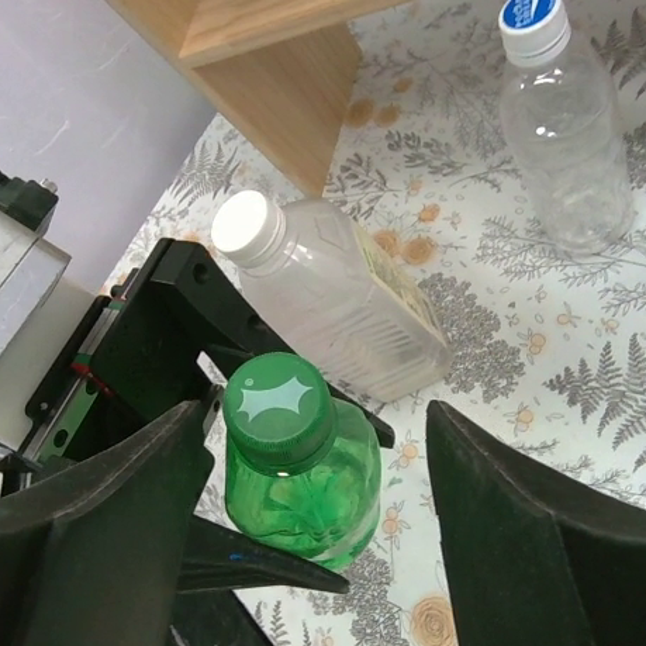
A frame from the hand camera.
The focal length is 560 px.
[INFO] the white cap located at (535, 28) forward distance from tips along the gripper's axis: 20.3 cm
[INFO] the white cap located at (535, 28) left or right of hand: right
[INFO] the small green bottle located at (304, 453) distance (gripper tips): 1.1 cm
[INFO] the opaque white bottle located at (325, 287) depth along approach from the gripper tips: 15.0 cm
[INFO] the opaque white bottle located at (325, 287) lateral offset from jaws: 0.5 cm to the right
